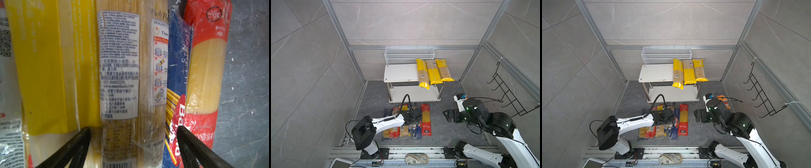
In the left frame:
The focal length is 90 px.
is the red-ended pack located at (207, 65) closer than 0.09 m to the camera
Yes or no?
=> no
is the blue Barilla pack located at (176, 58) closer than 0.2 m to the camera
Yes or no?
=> yes
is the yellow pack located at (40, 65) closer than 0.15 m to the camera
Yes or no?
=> yes
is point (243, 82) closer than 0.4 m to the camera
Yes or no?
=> yes
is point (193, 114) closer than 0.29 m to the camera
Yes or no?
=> yes
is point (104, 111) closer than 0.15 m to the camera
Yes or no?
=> yes
